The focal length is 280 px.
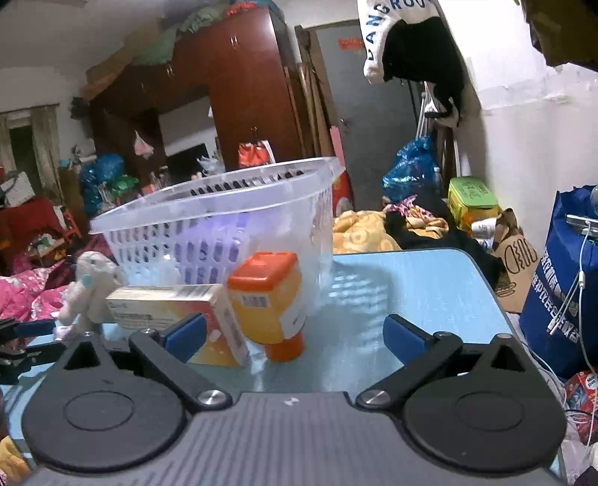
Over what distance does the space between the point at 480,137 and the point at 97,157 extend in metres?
3.728

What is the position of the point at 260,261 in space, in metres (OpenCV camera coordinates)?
(-0.026, 0.006, 0.195)

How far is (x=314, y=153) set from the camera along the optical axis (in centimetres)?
245.3

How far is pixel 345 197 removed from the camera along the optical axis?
2.492 m

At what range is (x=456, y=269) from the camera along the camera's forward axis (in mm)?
273

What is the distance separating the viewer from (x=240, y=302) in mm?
179

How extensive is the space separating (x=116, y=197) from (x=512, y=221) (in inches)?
127.80

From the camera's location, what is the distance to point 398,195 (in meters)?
1.375

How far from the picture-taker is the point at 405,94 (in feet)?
6.885

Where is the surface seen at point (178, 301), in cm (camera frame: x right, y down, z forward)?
(-8.5, 3.5, 18.5)

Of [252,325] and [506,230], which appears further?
[506,230]

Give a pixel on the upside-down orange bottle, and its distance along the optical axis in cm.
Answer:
[273, 295], 17.1 cm

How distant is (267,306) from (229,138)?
8.169 ft

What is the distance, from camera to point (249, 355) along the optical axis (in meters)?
0.218

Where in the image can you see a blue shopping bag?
(561, 277)

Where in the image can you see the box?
(179, 310)

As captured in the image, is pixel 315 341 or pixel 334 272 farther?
pixel 334 272

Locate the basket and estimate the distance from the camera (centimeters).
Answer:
[224, 224], 20.5 centimeters

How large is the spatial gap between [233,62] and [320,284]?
2.504m

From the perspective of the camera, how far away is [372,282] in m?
0.285

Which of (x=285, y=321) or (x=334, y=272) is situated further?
(x=334, y=272)
